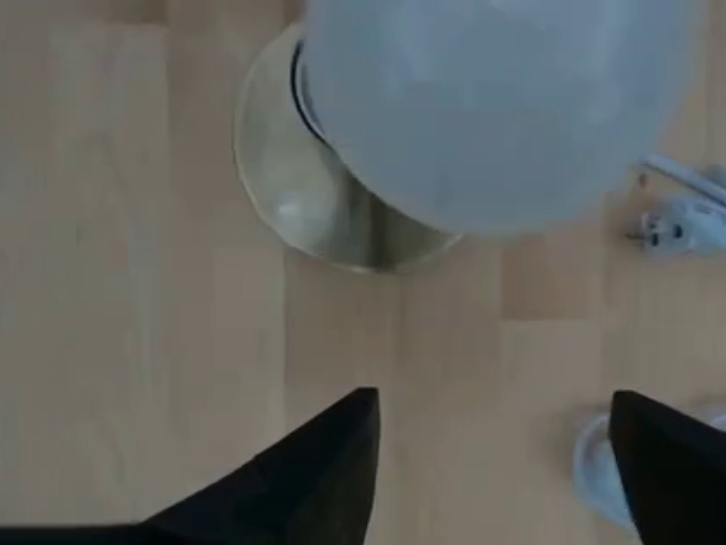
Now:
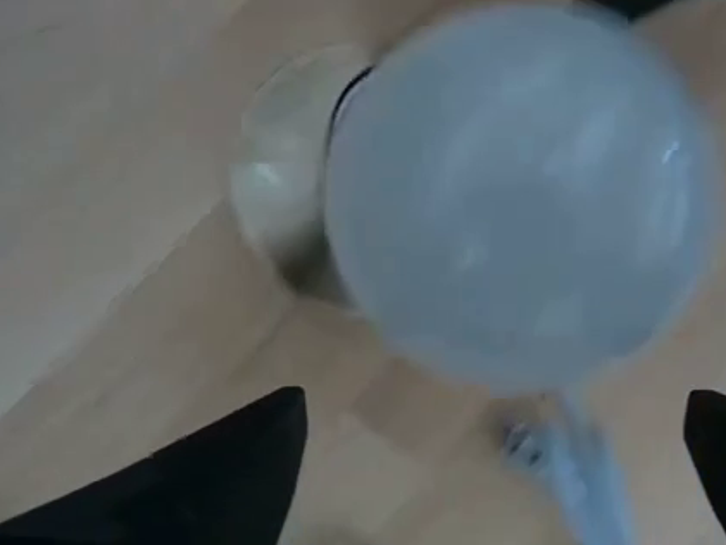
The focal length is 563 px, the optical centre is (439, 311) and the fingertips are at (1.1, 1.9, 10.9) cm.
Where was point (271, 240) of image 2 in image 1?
[341, 249]
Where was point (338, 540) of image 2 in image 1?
[579, 413]
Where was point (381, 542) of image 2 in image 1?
[611, 390]
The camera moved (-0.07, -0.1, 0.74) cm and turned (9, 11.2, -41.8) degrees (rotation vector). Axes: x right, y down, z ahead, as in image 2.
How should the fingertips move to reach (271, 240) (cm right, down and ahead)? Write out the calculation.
Same point in image 1: (341, 249)
Lens distortion: small
Without the rotation = (341, 249) rotated by (-9, -11.2, 41.8) degrees = (273, 239)
Parallax in x = 273 − 271 = 2 px, too small to triangulate
Depth ≈ 20.6 cm
Right of the camera = (x − centre x) × depth / focal length = (271 − 439) × 20.6 / 563 = -6.1 cm
Down from the camera = (y − centre y) × depth / focal length = (240 − 311) × 20.6 / 563 = -2.6 cm
Offset = (right, down, depth) − fingertips = (-6.1, -2.6, 20.6) − (1.1, 1.9, 10.9) = (-7.2, -4.5, 9.7) cm
Is that point where the fingertips would close? no
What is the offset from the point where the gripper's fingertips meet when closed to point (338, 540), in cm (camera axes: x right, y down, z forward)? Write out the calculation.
Same point in image 1: (579, 413)
Lens distortion: small
Without the rotation = (579, 413) rotated by (-9, -11.2, 41.8) degrees = (341, 530)
Parallax in y = 530 − 540 = -10 px
Pixels from centre = 530 − 311 = 219 px
Depth = (focal length × move down − pixels from centre × move ahead) / parallax = (563 × (-0.1) − 219 × 0.74) / (-10) = (-56.3 − 162.06) / (-10) = -218.36 / (-10) = 21.8 cm
Right of the camera = (x − centre x) × depth / focal length = (338 − 439) × 21.8 / 563 = -3.9 cm
Down from the camera = (y − centre y) × depth / focal length = (540 − 311) × 21.8 / 563 = 8.9 cm
Offset = (right, down, depth) − fingertips = (-3.9, 8.9, 21.8) − (1.1, 1.9, 10.9) = (-5.0, 7.0, 10.9) cm
Is that point where the fingertips would close? no
